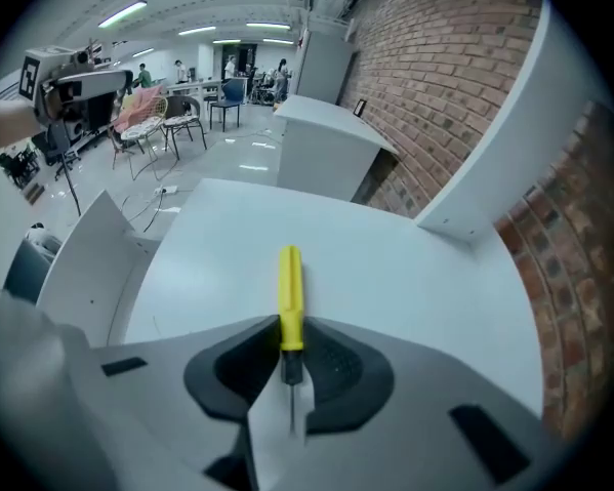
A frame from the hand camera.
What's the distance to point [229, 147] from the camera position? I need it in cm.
163.3 cm
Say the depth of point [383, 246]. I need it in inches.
7.6 in
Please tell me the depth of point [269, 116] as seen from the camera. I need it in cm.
271.9 cm
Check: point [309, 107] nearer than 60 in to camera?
Yes
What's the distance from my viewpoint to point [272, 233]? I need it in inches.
6.4 in
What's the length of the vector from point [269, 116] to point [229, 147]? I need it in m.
1.915 m
